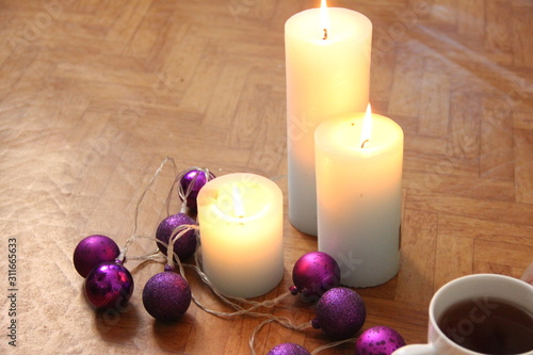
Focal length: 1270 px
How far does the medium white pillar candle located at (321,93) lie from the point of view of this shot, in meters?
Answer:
It's about 1.041 m away.
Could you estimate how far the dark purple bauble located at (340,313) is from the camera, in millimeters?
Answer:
Looks like 974 mm.
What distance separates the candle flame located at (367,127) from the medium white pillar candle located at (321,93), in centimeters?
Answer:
It's about 6.0 cm.
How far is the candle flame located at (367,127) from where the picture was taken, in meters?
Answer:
1.002 m from the camera.
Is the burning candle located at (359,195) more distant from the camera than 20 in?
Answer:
yes
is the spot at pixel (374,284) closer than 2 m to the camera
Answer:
yes
